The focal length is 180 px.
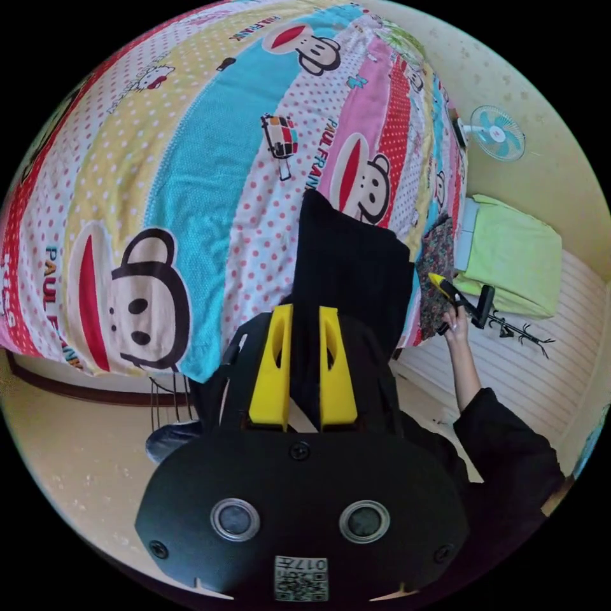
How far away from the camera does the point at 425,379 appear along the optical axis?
1.973 m

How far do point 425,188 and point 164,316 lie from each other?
2.300 feet

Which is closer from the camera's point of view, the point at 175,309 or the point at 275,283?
the point at 175,309

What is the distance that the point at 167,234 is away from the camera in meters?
0.147

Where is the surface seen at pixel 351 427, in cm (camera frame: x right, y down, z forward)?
(1.7, 4.5, 6.0)

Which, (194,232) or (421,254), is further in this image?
(421,254)

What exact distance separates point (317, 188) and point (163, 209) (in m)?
0.214

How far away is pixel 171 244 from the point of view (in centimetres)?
15.4

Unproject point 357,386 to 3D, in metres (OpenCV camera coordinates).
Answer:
(0.022, 0.032, 0.073)

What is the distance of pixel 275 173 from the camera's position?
0.637ft

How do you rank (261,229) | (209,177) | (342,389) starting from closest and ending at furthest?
(342,389)
(209,177)
(261,229)

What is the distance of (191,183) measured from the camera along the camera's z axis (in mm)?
141

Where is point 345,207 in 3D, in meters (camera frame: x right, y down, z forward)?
(0.064, -0.179, 0.273)

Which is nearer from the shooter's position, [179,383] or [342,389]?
[342,389]

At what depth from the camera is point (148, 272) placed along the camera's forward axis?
5.64 inches

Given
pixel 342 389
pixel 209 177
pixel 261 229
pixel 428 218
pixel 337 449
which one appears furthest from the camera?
pixel 428 218

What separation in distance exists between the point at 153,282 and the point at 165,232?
56 millimetres

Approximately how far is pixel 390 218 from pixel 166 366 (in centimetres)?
50.1

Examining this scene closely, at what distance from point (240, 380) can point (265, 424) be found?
0.075 ft

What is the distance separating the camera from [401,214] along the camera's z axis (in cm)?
37.5

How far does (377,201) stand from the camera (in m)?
0.311

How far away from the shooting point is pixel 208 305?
0.198 meters

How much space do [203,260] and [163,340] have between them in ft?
0.349
